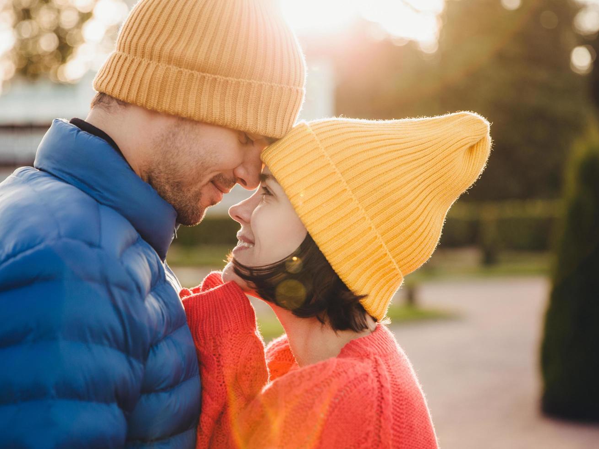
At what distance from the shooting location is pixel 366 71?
135 feet

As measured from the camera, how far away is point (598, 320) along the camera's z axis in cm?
773

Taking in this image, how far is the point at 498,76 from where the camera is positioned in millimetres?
36846

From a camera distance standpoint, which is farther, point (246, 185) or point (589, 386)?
point (589, 386)

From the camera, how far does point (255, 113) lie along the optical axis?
93.6 inches

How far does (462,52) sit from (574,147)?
30.9m

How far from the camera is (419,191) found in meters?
2.43

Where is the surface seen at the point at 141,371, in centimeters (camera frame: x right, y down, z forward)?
(-42, 39, 174)

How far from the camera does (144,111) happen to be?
2.26 metres

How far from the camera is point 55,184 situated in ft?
6.14

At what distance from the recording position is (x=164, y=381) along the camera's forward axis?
6.04 ft

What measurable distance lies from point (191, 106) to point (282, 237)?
566mm

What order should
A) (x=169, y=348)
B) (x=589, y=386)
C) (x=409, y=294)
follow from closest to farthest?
(x=169, y=348)
(x=589, y=386)
(x=409, y=294)

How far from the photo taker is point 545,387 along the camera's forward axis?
797 centimetres

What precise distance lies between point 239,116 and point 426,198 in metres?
0.76

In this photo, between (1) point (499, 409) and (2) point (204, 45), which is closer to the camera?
(2) point (204, 45)

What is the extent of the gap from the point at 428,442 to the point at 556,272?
6.49 m

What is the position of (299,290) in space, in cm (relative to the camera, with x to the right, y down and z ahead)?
(0, 24, 238)

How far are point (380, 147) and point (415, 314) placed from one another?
11.7m

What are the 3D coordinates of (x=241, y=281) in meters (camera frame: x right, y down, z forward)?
(-0.21, 0.21, 2.38)

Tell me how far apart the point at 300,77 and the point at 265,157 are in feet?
1.19

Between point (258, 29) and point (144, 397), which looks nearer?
point (144, 397)

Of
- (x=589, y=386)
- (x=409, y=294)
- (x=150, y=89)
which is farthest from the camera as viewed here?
(x=409, y=294)
